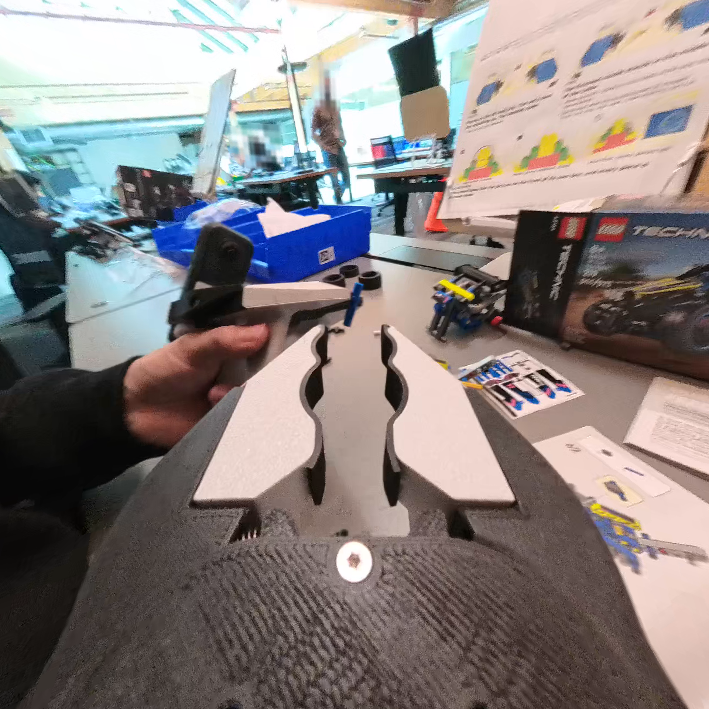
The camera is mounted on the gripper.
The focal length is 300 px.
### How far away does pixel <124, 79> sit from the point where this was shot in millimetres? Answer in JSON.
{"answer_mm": 4439}

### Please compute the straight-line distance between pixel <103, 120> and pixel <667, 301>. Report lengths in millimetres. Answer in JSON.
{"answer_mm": 6857}

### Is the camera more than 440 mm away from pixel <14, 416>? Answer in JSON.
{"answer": false}

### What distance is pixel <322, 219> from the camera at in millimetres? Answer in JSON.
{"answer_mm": 721}

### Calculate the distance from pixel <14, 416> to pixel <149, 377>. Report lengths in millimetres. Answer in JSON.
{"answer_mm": 107}

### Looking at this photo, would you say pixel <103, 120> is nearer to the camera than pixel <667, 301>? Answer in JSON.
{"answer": false}

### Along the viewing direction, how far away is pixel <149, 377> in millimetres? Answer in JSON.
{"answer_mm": 195}

